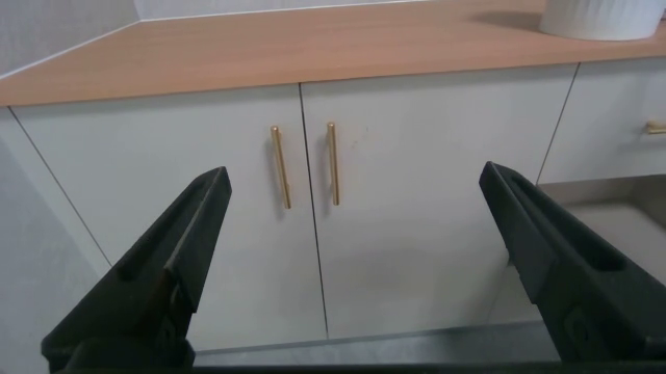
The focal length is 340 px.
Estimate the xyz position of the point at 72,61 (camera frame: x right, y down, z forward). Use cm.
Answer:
(-40.7, -19.9, 53.3)

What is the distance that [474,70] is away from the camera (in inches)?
17.52

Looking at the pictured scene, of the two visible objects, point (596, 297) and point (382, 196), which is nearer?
point (596, 297)

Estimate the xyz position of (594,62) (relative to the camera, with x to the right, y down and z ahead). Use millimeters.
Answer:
(355, -169, 454)

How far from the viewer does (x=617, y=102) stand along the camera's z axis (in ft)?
1.618

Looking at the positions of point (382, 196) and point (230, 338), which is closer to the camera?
point (382, 196)

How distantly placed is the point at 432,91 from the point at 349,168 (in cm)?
16.2

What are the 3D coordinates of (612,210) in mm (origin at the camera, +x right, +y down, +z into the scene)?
(627, 49, 749)

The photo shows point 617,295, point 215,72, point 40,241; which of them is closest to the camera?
point 617,295

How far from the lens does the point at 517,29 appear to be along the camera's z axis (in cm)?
55.5

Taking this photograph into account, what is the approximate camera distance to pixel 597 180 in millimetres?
737

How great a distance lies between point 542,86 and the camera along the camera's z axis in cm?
46.8

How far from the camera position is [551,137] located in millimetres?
521

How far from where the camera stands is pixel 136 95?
427 mm

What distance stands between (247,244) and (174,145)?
0.215 m

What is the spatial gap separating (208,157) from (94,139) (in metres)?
0.153

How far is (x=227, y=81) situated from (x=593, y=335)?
432 millimetres

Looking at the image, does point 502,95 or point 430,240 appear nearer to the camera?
point 502,95

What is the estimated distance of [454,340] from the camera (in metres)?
0.885

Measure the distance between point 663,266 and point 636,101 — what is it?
386 mm

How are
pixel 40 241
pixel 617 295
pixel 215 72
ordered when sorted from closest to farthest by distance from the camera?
pixel 617 295 < pixel 215 72 < pixel 40 241

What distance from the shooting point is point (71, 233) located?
1.851ft

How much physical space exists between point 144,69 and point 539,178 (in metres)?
0.634
